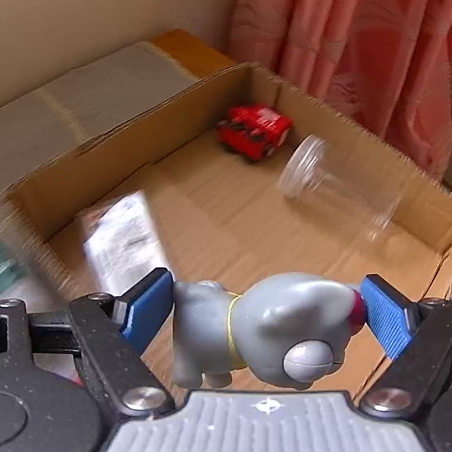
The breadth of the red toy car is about 5.4cm.
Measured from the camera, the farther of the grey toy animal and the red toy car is the red toy car.
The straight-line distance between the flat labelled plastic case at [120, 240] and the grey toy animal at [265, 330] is 19.9cm.
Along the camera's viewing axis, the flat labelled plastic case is 27.9cm out.
